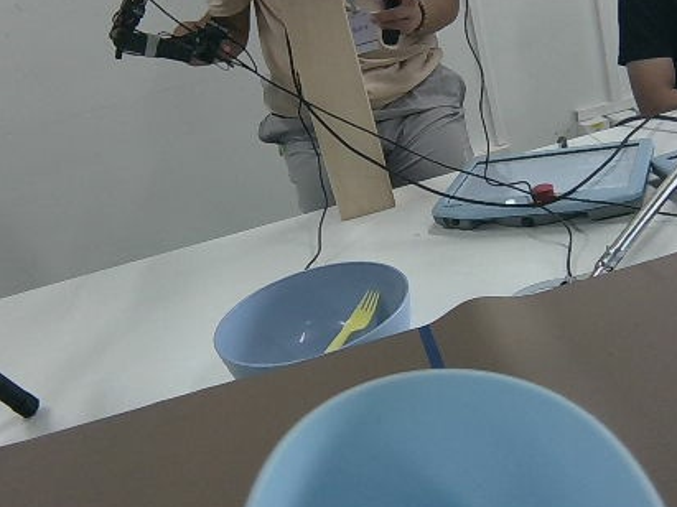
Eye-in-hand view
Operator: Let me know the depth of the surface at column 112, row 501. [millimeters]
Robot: About 554 mm.
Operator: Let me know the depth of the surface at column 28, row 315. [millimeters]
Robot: About 1230 mm.
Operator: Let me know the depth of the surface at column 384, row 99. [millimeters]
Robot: About 1497 mm.
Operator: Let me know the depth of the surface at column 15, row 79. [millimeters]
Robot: About 2335 mm.
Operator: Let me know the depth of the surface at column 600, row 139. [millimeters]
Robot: About 1214 mm.
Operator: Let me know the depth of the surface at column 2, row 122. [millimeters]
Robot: About 2379 mm.
